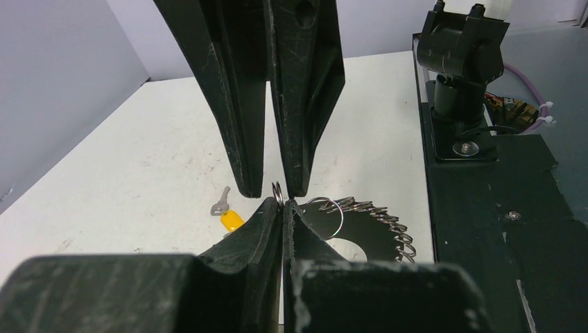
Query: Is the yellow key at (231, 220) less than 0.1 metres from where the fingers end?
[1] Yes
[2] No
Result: [2] No
